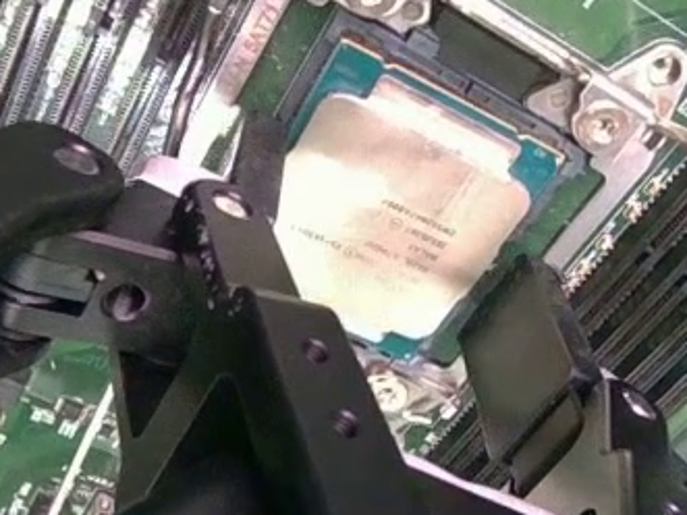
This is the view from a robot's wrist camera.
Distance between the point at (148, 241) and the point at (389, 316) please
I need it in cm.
Looks like 6.6 centimetres.
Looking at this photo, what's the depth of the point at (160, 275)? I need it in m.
0.106 metres, roughly.
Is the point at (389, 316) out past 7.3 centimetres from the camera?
Yes.
